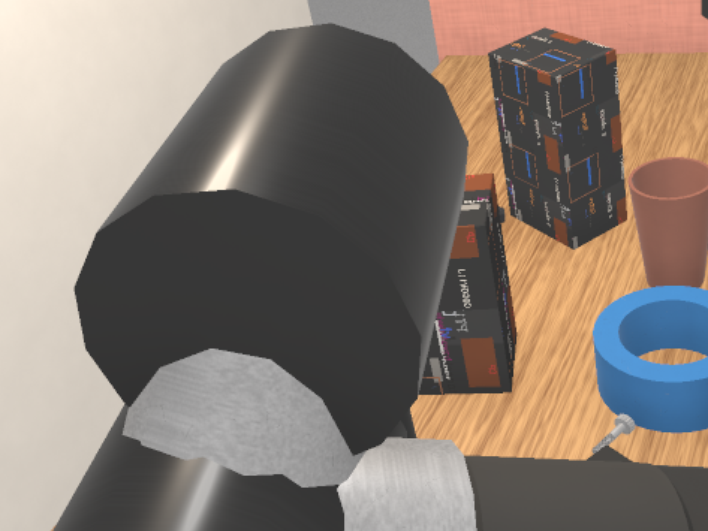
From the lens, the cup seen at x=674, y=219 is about 0.802 m away.
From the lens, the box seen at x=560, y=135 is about 0.873 m away.
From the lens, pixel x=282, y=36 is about 0.329 m away.
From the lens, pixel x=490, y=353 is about 0.774 m away.
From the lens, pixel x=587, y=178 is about 0.908 m away.
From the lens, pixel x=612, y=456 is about 0.675 m away.
